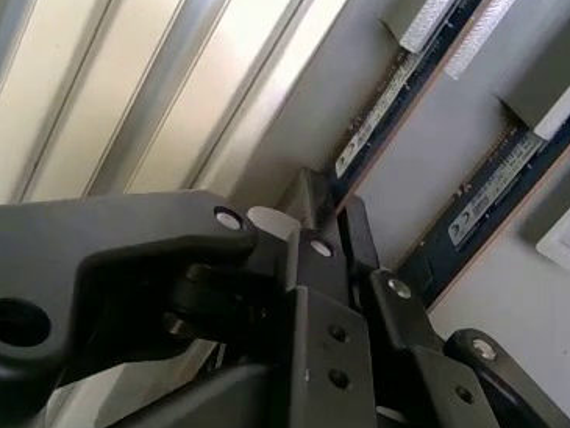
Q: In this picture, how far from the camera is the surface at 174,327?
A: Maybe 10.6 cm.
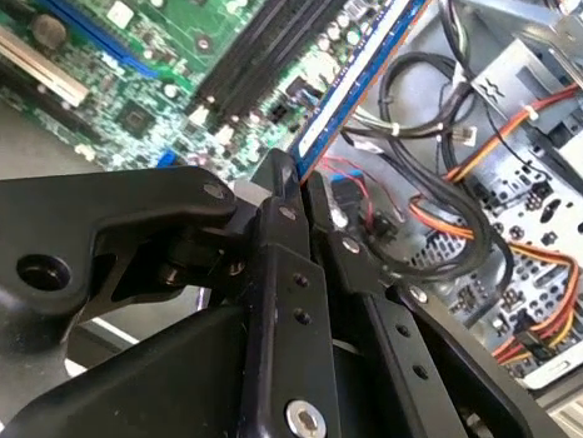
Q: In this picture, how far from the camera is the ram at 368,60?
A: Maybe 14.4 cm.
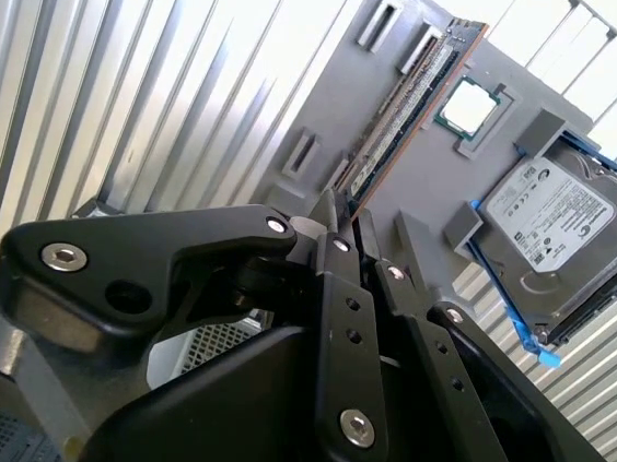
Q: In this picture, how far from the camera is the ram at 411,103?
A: Maybe 14.7 cm.
